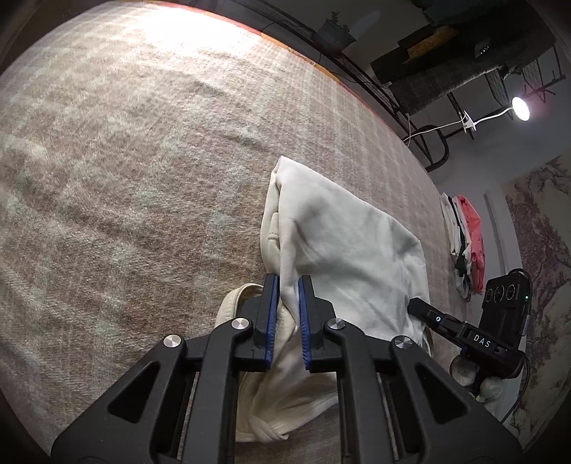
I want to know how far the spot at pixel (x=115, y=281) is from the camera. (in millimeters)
~82 millimeters
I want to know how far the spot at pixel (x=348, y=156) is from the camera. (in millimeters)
~233 millimeters
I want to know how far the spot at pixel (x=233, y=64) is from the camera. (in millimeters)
~179 millimeters
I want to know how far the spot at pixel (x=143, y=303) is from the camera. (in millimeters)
~88 millimeters
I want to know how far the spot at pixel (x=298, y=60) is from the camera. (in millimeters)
~265 millimeters
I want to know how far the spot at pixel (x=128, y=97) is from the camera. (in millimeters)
~110 millimeters
